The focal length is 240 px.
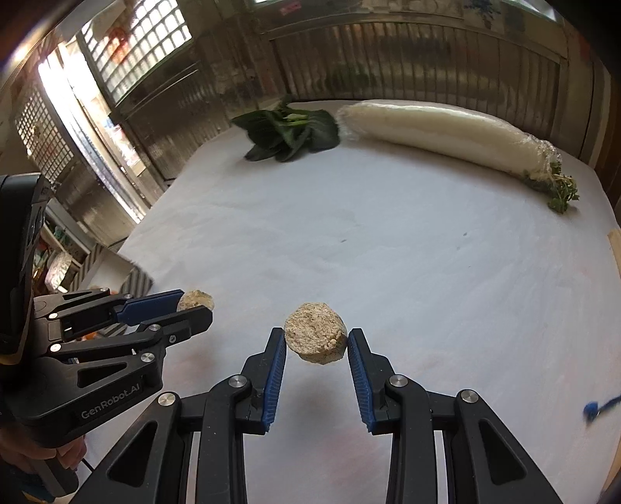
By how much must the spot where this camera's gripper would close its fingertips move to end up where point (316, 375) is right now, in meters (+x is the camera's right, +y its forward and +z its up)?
(0.001, 0.024, -0.032)

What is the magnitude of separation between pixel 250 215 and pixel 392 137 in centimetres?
21.0

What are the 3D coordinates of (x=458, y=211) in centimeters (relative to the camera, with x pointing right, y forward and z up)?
(14.3, 19.8, 6.3)

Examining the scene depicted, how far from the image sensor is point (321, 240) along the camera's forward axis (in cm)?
21.8

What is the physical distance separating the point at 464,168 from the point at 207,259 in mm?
320

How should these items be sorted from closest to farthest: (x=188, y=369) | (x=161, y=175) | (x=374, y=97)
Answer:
1. (x=188, y=369)
2. (x=374, y=97)
3. (x=161, y=175)

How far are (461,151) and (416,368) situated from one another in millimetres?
255

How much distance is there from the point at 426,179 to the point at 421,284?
0.451 feet

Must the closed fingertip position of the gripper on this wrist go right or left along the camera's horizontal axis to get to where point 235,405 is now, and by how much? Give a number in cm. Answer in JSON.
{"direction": "left", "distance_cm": 2.7}

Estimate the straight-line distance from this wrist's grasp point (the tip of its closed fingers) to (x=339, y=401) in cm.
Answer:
5.0

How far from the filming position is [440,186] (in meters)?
0.221

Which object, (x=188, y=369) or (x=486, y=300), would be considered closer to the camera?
(x=486, y=300)

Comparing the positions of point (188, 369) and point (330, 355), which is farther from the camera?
point (188, 369)

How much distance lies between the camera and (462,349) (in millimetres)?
136

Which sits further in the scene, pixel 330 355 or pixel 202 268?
pixel 202 268

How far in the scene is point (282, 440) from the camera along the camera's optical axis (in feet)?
0.435

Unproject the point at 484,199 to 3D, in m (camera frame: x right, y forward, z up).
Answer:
(0.184, 0.198, 0.081)

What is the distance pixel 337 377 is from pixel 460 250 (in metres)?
0.144

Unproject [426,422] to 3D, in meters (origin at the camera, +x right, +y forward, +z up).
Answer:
(0.034, 0.055, -0.043)

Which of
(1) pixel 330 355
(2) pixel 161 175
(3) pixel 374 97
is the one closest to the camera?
(1) pixel 330 355

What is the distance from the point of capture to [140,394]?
0.246 feet

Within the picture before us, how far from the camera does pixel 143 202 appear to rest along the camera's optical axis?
1583 mm

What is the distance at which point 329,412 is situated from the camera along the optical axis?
0.138 m

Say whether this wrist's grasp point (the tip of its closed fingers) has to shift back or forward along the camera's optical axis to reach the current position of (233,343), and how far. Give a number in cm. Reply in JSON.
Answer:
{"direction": "forward", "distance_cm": 5.2}

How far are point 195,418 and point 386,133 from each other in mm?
340

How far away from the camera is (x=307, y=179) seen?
0.278 metres

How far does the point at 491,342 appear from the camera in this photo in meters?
0.131
